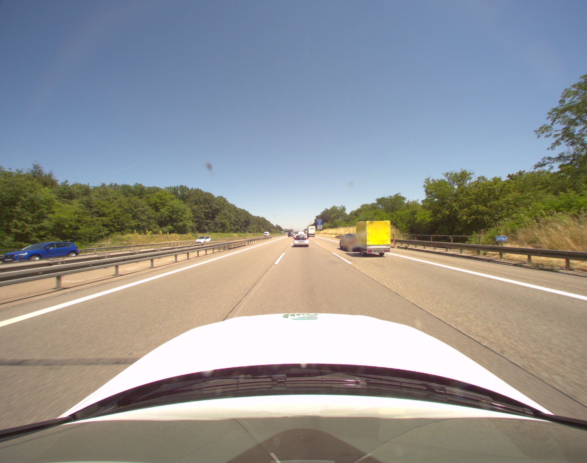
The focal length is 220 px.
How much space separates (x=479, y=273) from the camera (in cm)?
793

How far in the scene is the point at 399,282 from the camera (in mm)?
6558

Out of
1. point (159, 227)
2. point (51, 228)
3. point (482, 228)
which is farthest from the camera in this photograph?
point (159, 227)

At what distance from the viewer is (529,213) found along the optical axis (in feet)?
45.3

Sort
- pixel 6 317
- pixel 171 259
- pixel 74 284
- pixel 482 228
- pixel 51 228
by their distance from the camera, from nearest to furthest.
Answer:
pixel 6 317
pixel 74 284
pixel 171 259
pixel 482 228
pixel 51 228

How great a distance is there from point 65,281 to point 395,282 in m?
10.8

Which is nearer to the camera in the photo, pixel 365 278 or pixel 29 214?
pixel 365 278

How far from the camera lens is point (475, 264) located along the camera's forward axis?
1020 cm

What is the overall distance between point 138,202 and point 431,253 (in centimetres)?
6638

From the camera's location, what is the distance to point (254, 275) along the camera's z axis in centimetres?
789

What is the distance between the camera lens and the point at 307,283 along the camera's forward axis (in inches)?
261

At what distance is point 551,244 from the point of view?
33.7ft

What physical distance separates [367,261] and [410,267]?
251 centimetres

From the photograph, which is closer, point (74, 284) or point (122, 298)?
point (122, 298)

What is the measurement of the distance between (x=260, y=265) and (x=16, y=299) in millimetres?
7304

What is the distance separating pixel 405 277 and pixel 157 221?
7596 cm

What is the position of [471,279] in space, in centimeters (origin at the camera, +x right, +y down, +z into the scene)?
(554, 154, 700)

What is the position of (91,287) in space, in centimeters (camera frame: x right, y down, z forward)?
(-604, 167, 644)

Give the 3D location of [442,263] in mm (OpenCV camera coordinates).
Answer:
(6849, 1561, 10387)

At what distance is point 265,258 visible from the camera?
13499 millimetres

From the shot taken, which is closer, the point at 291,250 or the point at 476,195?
the point at 291,250

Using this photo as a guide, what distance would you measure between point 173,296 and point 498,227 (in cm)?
1925

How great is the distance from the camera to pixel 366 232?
13.4 meters
